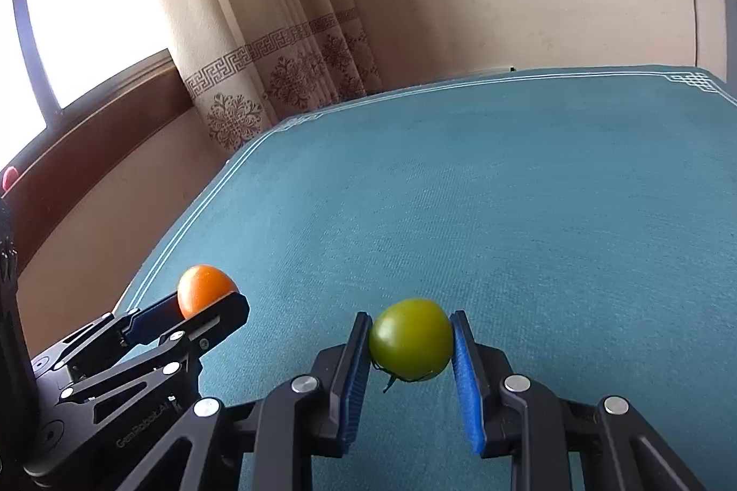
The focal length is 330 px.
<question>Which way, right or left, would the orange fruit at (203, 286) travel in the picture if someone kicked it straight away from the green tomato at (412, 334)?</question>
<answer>left</answer>
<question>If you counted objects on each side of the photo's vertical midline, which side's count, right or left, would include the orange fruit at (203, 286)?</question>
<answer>left</answer>
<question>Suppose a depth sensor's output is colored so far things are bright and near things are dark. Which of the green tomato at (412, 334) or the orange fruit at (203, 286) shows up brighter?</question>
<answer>the orange fruit</answer>
